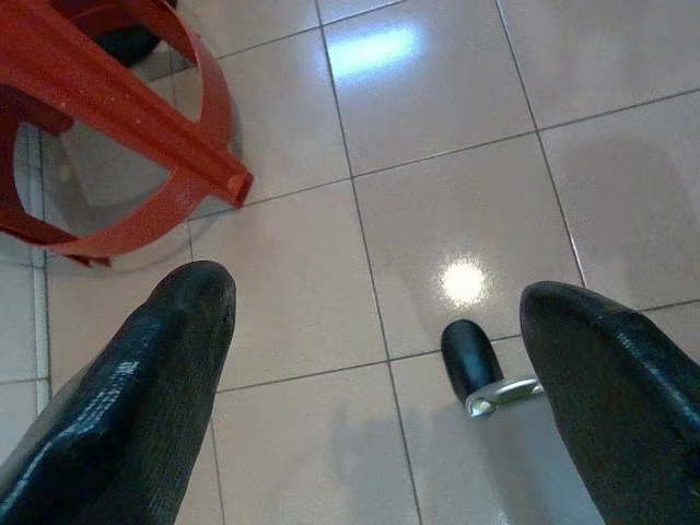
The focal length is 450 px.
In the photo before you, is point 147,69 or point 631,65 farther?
point 147,69

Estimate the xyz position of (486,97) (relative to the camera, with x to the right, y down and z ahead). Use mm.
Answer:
(207, -259, 694)

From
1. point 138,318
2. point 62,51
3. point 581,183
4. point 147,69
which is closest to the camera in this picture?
point 138,318

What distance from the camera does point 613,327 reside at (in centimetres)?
7.2

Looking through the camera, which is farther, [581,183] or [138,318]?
[581,183]

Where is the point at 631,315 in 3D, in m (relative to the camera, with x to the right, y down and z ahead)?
(0.046, 0.009, 0.074)

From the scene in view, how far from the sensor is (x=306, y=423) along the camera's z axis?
2.182 ft

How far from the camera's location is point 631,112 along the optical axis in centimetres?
64.7

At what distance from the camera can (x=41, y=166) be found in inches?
33.68

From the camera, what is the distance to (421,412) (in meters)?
0.634

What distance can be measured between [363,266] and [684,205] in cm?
45.4

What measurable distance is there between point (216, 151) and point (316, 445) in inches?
17.93

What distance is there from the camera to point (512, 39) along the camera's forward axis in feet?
2.297

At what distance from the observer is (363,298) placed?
68.1 centimetres

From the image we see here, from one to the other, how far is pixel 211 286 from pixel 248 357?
645 millimetres

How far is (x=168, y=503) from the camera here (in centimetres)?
7.0

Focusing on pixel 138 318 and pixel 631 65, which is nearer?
pixel 138 318

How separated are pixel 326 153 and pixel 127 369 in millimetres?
702

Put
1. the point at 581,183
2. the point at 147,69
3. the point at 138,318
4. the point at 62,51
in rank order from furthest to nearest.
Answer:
1. the point at 147,69
2. the point at 581,183
3. the point at 62,51
4. the point at 138,318

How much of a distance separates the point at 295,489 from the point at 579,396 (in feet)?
2.176

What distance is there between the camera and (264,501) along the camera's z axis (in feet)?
2.161

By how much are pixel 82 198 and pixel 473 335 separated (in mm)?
746

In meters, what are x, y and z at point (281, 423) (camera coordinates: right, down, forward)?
(-0.108, 0.241, 0.672)
